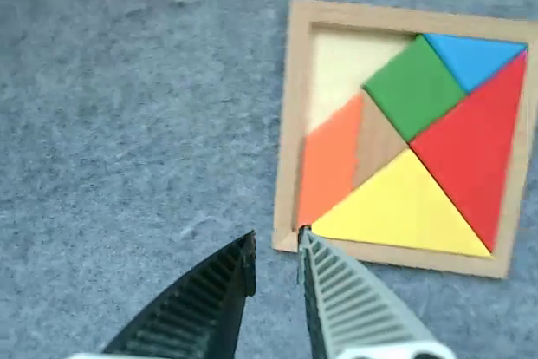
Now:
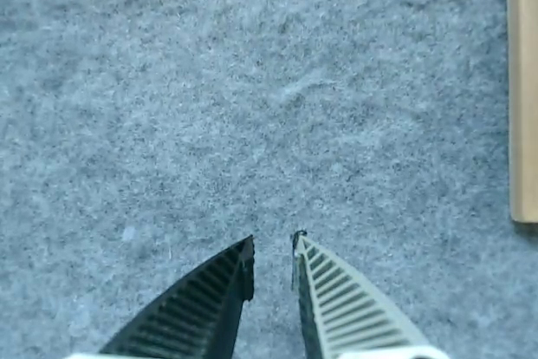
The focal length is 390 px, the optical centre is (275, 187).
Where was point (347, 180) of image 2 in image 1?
hidden
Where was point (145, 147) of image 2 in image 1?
[98, 283]
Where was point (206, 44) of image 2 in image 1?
[119, 207]
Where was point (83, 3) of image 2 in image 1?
[22, 194]
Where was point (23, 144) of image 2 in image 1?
[13, 297]
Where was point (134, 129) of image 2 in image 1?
[86, 273]
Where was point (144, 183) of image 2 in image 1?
[104, 307]
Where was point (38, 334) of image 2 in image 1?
out of view
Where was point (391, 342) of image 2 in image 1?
on the gripper
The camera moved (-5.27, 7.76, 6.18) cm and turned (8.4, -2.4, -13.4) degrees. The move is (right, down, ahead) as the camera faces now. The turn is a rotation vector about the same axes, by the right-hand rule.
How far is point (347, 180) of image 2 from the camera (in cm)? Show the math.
Match in image 1: hidden, so can't triangulate
Depth ≈ 14.5 cm
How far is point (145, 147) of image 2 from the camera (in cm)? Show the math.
Match in image 1: (98, 283)
Lens distortion: small
Corrected for the turn = (98, 283) rotated by (-8.4, 2.4, 13.4) degrees = (86, 300)
Parallax in y = 300 - 147 = 153 px
Pixels from centre = 300 - 187 = 113 px
Depth = (focal length * move down - pixels from centre * move ahead) / parallax = (390 * 7.76 - 113 * 6.18) / 153 = (3026.4 - 698.34) / 153 = 2328.06 / 153 = 15.2 cm
